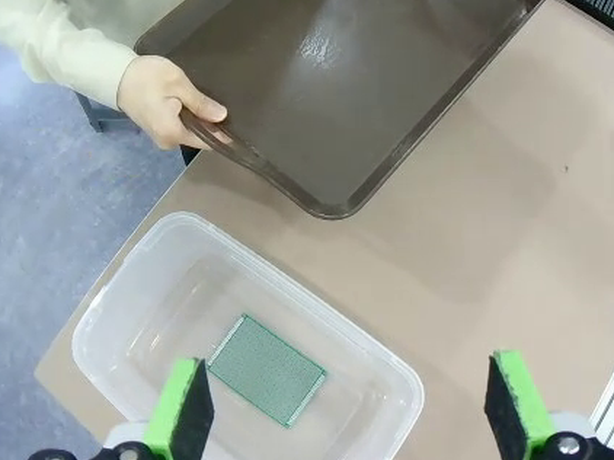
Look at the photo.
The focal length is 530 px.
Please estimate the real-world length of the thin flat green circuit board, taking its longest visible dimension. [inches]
4.6
